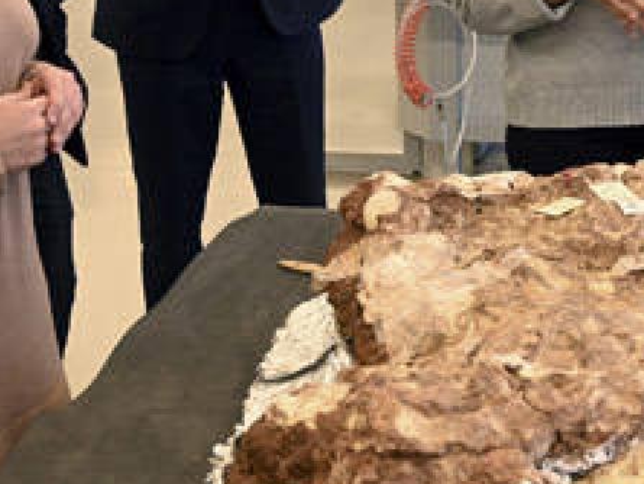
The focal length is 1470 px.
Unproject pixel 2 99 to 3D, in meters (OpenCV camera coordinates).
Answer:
(-0.32, -0.15, 1.53)

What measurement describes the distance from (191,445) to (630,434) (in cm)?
54

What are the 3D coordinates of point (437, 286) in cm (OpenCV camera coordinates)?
(11, 4, 141)

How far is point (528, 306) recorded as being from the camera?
1341 millimetres

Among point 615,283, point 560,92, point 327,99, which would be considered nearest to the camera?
point 615,283

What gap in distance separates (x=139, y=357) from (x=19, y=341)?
15 centimetres

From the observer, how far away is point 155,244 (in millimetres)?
2639

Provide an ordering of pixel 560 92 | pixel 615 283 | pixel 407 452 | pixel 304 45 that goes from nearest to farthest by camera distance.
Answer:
pixel 407 452 → pixel 615 283 → pixel 560 92 → pixel 304 45

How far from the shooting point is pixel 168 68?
97.9 inches

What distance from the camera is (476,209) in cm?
165

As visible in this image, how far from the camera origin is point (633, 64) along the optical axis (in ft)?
6.87

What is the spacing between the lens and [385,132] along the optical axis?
4839 mm

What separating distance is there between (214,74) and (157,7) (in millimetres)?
157

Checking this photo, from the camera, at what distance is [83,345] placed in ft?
11.3

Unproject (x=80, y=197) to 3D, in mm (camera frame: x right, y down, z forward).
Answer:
(-722, -138, 4583)

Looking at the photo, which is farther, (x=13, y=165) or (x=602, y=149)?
(x=602, y=149)

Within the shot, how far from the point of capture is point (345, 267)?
1511 millimetres

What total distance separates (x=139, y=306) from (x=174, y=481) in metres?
2.26

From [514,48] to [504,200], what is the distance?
572 millimetres

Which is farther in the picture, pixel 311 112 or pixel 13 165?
pixel 311 112

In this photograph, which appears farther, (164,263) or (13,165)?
(164,263)

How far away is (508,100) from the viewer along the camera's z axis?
220 cm

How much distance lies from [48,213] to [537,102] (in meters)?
0.76
